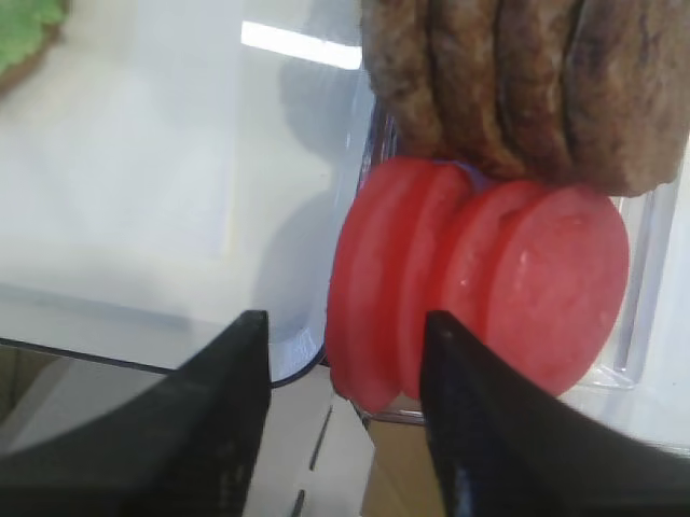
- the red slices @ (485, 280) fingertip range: 75 millimeters
